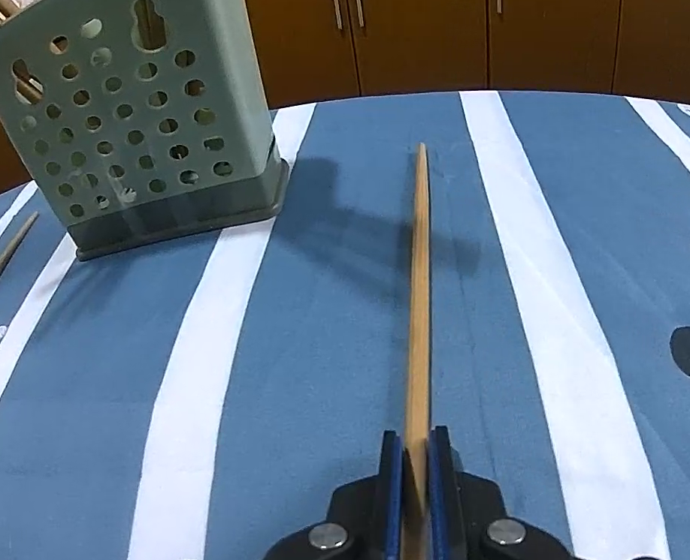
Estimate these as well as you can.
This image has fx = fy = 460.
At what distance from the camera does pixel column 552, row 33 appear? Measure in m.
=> Roughly 1.109 meters.
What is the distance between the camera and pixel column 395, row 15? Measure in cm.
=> About 111.8 centimeters from the camera.
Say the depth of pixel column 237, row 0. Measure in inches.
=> 6.9 inches.
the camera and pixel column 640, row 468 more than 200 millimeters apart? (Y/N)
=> N
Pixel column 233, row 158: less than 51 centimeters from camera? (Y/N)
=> Y
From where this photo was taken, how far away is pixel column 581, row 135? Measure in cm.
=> Pixel column 581, row 135 sits about 24.9 centimeters away.
